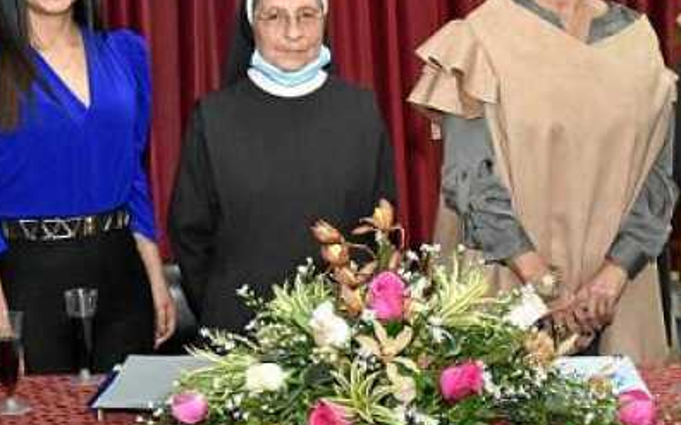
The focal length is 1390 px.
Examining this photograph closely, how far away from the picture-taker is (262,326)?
2056mm

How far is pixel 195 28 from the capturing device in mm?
4278

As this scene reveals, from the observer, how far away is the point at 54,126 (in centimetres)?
287

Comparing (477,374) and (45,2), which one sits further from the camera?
(45,2)

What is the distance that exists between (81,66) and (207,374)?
117 centimetres

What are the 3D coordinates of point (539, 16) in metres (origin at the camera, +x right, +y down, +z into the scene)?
(0.44, -0.43, 3.05)

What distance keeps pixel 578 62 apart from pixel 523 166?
25 cm

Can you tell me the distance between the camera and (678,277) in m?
6.28

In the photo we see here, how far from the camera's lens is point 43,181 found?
288 cm

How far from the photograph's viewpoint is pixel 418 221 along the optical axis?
486 cm

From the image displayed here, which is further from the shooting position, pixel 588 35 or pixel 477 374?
pixel 588 35

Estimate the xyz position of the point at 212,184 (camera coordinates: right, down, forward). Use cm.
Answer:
(-27, -6, 296)

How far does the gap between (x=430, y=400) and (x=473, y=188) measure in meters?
1.14

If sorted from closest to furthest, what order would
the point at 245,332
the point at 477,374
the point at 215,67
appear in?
the point at 477,374 < the point at 245,332 < the point at 215,67

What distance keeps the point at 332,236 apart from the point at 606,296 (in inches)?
47.5

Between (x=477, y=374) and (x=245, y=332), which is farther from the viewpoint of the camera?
(x=245, y=332)

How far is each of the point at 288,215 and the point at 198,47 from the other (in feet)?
4.94

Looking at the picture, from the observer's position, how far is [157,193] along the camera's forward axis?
430cm

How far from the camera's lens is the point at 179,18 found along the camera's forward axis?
14.2 ft

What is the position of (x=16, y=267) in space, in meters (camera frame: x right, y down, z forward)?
(-0.68, 0.12, 2.90)

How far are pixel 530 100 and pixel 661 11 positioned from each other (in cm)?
252

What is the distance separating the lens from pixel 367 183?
299 cm

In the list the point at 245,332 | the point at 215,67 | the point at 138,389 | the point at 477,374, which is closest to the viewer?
the point at 477,374
